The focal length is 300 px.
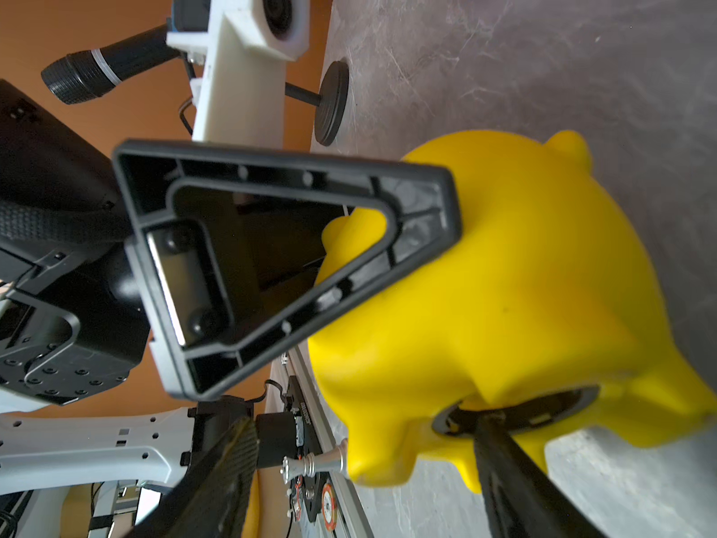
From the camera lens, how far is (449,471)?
180 millimetres

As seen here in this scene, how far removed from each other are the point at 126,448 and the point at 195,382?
351mm

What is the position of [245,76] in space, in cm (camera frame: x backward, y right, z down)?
(-12.5, -4.7, -7.5)

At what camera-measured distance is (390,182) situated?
0.205 feet

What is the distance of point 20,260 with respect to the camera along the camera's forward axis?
13.1 centimetres

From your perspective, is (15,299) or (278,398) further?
(278,398)

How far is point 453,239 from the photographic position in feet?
0.20

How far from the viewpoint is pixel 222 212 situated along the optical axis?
82 millimetres

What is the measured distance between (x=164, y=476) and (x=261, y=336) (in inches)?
14.42

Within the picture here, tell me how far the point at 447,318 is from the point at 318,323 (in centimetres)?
3.0

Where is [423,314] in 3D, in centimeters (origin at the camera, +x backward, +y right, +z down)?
(-6.9, 1.5, 1.0)

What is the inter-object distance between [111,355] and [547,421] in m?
0.21

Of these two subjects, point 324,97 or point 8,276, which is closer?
point 8,276

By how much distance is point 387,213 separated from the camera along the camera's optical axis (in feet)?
0.21

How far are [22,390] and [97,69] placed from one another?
1.187 ft

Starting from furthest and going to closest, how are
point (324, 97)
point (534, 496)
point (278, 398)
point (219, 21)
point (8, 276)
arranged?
point (278, 398), point (324, 97), point (8, 276), point (219, 21), point (534, 496)

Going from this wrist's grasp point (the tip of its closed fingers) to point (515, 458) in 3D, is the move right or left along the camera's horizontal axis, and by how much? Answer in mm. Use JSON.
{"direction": "right", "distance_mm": 36}

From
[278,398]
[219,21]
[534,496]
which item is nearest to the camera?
[534,496]

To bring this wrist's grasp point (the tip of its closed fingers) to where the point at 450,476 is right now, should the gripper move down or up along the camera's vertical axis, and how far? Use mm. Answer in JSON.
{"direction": "down", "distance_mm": 65}

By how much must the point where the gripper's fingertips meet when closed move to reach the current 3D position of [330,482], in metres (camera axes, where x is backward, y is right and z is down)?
(-0.249, -0.034, 0.175)

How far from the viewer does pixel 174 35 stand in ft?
0.40

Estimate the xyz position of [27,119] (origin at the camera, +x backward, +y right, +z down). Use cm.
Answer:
(-12.0, -13.1, -5.5)

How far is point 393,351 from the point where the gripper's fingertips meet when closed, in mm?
40

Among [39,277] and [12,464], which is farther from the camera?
[12,464]

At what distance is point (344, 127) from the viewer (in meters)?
0.41

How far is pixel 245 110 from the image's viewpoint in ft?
0.43
